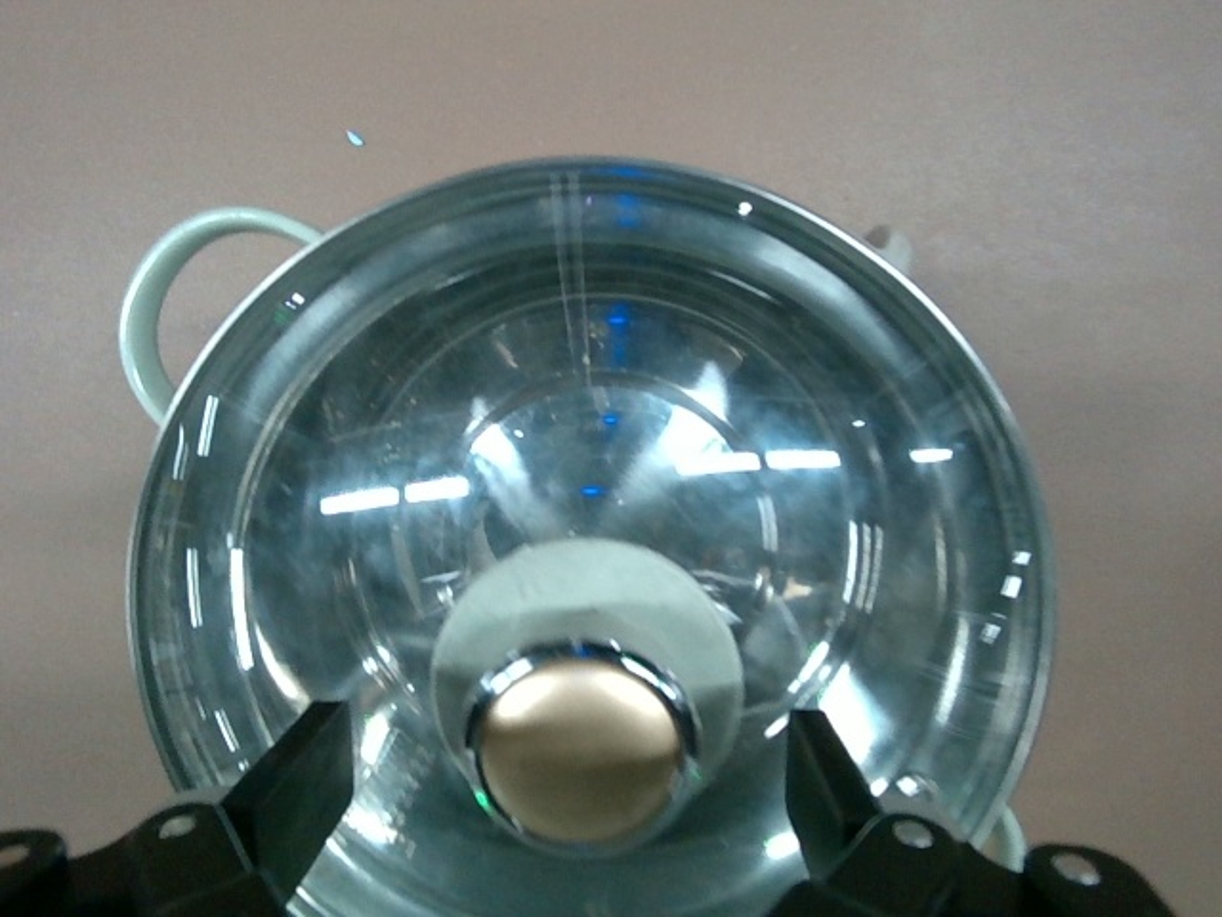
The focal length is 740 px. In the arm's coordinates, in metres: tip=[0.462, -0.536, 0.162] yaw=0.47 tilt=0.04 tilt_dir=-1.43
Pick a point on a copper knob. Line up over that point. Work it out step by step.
Copper knob: pixel (577, 740)
Going straight down, the gripper lands at: (570, 746)
Gap right in the picture: about 0.003 m
Gap up in the picture: about 0.015 m
Picture right, in the arm's axes = (cos(yaw), sin(yaw)) = (cos(0.47), sin(0.47)) = (0.892, 0.453)
Picture up, in the arm's axes = (-sin(yaw), cos(yaw)) = (-0.453, 0.892)
Move = gap right * picture right + gap up * picture up = 0.003 * (0.892, 0.453) + 0.015 * (-0.453, 0.892) = (-0.004, 0.015) m
New position = tip + move = (0.462, -0.536) + (-0.004, 0.015) = (0.458, -0.521) m
Distance to move = sqrt((-0.004)^2 + 0.015^2) = 0.016 m
Lined up already (within 0.02 m)? 0.016 < 0.02, so yes
